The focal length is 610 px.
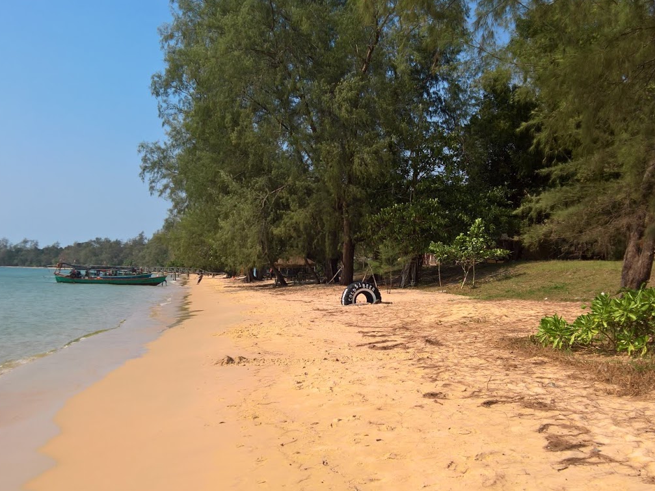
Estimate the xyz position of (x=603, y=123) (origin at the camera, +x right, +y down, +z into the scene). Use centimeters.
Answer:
(481, -212, 1047)

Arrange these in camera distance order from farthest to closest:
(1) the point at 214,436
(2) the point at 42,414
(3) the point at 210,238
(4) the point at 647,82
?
1. (3) the point at 210,238
2. (4) the point at 647,82
3. (2) the point at 42,414
4. (1) the point at 214,436

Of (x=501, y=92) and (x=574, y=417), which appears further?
(x=501, y=92)

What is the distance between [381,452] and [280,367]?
370cm

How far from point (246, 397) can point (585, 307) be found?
9.19 m

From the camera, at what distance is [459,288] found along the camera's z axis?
2117 cm

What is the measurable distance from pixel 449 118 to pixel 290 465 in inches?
961

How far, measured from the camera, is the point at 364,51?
79.1 feet

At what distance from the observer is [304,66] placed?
2387 cm

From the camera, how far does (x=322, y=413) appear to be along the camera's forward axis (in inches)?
214

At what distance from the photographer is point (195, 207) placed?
30605 millimetres

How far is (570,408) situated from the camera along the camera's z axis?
4.98 meters

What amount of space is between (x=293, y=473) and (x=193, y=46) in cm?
2361

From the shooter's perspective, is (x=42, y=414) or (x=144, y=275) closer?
(x=42, y=414)

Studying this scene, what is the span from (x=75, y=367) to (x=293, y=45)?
57.3ft

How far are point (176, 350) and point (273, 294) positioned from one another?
1534cm

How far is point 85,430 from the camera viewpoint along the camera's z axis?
586cm

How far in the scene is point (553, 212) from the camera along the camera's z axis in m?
14.8

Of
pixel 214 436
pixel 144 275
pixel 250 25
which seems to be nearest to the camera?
pixel 214 436

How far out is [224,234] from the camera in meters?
24.8

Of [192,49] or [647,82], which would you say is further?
[192,49]

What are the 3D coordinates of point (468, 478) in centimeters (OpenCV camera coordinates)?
(86, 142, 371)

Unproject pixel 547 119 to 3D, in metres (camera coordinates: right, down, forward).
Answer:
(4.53, -2.60, 12.41)
